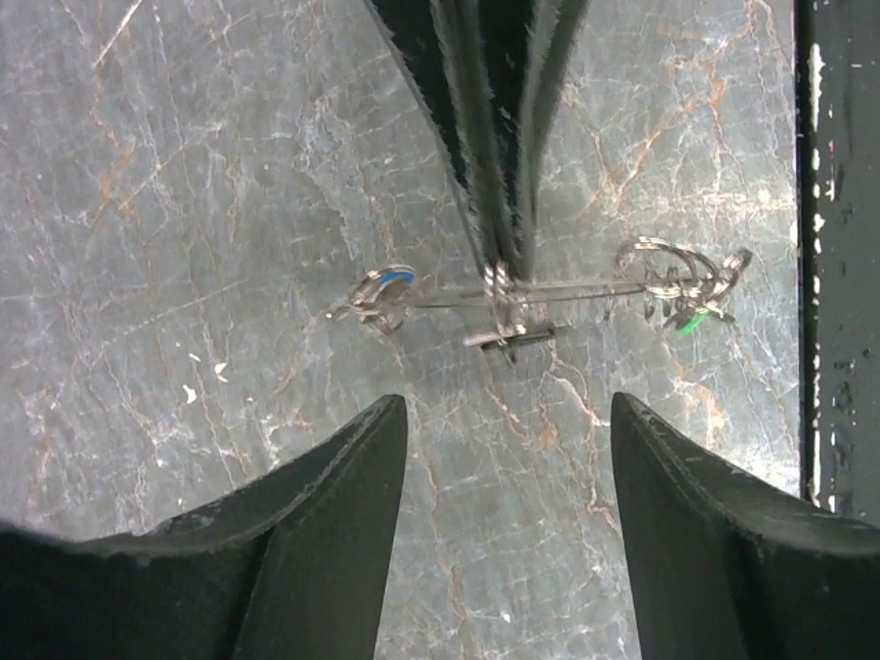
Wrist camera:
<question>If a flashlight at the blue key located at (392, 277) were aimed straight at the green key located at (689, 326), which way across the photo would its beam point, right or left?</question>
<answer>Right</answer>
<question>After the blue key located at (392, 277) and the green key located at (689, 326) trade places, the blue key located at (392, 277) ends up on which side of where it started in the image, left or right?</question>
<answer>Right</answer>
